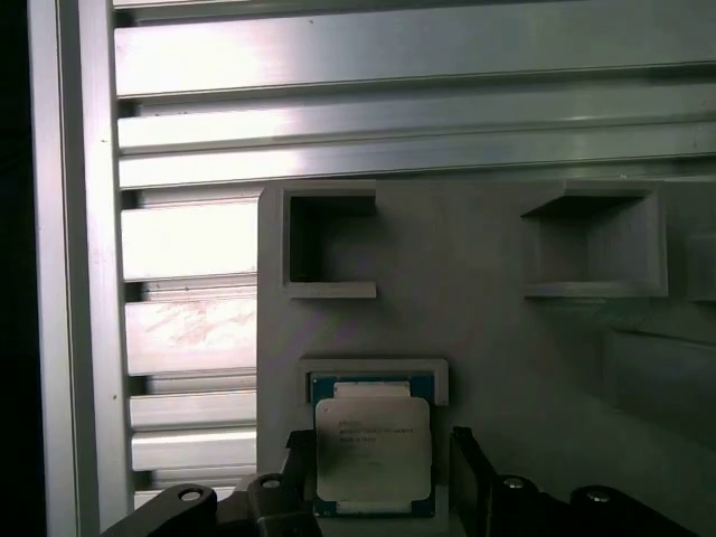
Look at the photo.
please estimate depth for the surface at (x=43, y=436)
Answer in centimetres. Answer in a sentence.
The estimated depth of the surface at (x=43, y=436) from the camera is 18.8 cm.
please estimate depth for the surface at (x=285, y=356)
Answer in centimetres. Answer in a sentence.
The estimated depth of the surface at (x=285, y=356) from the camera is 18.0 cm.
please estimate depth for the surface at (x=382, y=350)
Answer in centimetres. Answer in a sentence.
The estimated depth of the surface at (x=382, y=350) from the camera is 18.0 cm.
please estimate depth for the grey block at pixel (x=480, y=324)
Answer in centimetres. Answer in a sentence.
The estimated depth of the grey block at pixel (x=480, y=324) from the camera is 18.0 cm.
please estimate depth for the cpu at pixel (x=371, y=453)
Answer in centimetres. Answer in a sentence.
The estimated depth of the cpu at pixel (x=371, y=453) from the camera is 16.3 cm.
